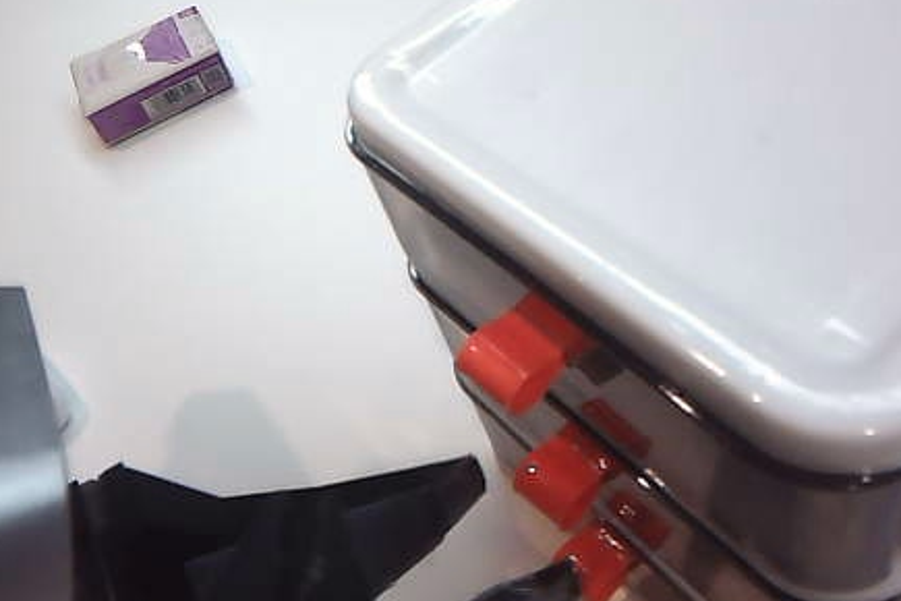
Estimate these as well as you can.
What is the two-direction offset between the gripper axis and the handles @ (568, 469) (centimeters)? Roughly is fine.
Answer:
5 cm to the right, 9 cm down
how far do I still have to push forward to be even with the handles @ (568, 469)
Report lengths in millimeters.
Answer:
87 mm
